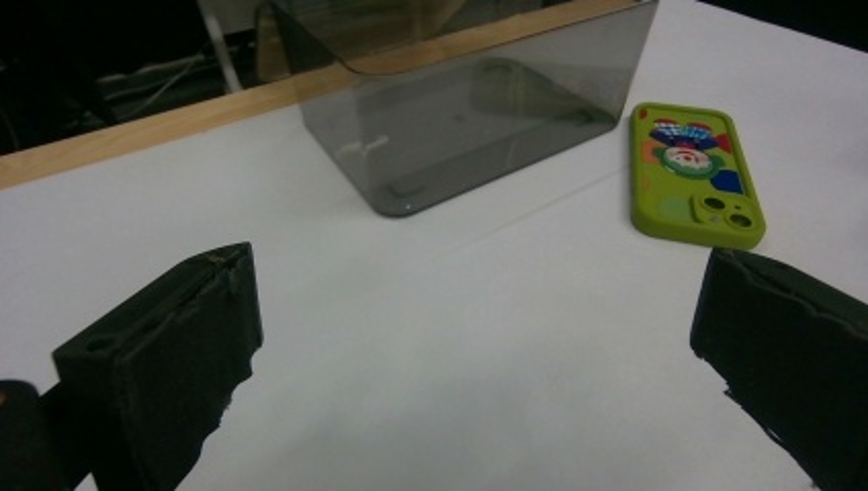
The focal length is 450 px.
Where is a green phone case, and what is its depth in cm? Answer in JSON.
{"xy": [695, 195], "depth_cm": 28.5}
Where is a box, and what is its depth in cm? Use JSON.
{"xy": [453, 88], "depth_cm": 24.7}
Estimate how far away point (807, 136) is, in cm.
35.1
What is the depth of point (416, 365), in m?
0.220
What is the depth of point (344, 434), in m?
0.198
